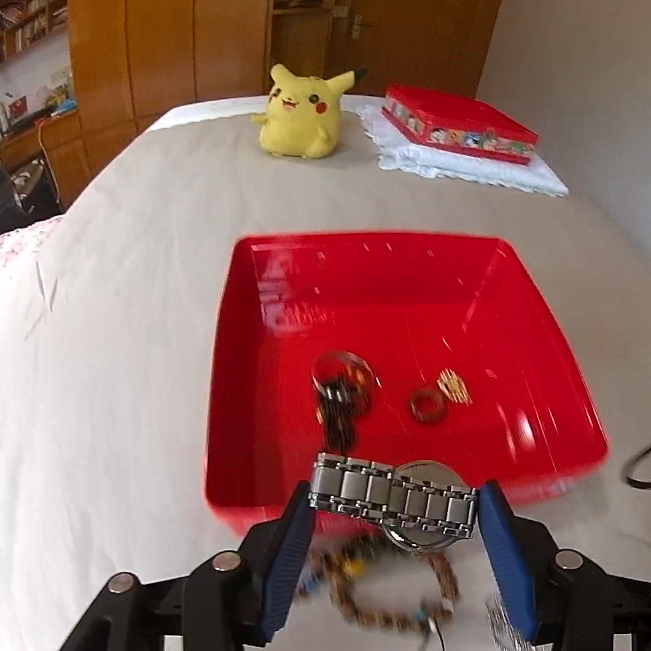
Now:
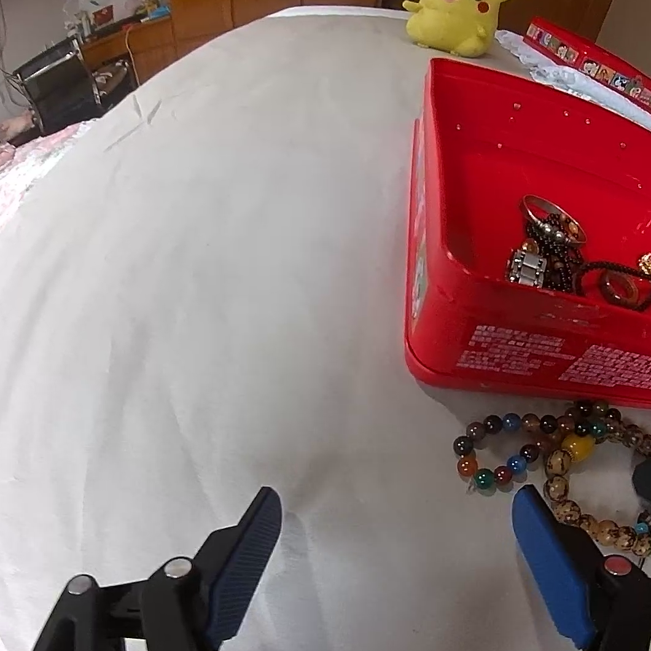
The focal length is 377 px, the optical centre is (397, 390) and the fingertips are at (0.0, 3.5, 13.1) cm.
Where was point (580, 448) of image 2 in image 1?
[353, 569]
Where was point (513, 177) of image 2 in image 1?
[323, 329]
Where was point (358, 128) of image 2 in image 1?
[201, 307]
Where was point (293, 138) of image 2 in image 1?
[150, 330]
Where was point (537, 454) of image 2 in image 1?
[324, 576]
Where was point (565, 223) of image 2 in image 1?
[353, 376]
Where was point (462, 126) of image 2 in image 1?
[269, 295]
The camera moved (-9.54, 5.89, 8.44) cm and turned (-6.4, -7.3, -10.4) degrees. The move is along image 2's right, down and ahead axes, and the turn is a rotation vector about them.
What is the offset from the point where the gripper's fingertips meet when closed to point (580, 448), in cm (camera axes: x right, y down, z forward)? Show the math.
Same point in image 1: (353, 569)
Lens distortion: too large to triangulate
Depth ≈ 14.6 cm
Right of the camera ≈ 7.8 cm
Down from the camera ≈ 2.5 cm
Offset = (right, down, depth) - fingertips = (7.8, 2.5, 14.6) - (0.0, 3.5, 13.1) = (7.8, -1.0, 1.5) cm
Between the fingers? no
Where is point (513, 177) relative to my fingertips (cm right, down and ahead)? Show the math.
Same point in image 1: (323, 329)
Lens distortion: too large to triangulate
Depth ≈ 23.6 cm
Right of the camera ≈ 8.6 cm
Down from the camera ≈ -15.6 cm
Offset = (right, down, depth) - fingertips = (8.6, -15.6, 23.6) - (0.0, 3.5, 13.1) = (8.6, -19.1, 10.5) cm
Between the fingers? no
